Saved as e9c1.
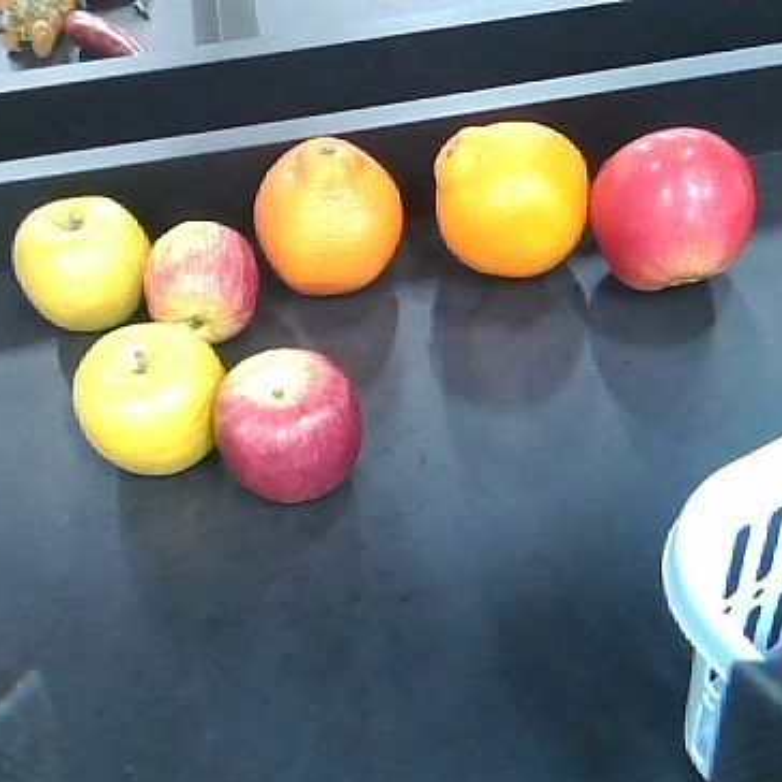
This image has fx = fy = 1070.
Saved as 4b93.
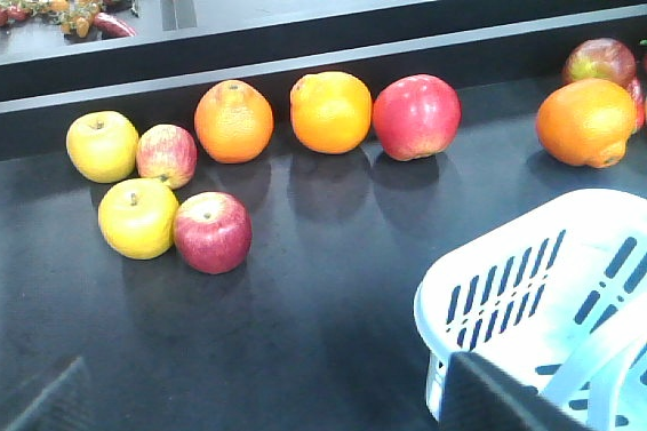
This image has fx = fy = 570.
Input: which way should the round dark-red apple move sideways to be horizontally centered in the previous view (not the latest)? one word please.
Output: left
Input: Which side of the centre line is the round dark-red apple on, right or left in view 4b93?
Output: left
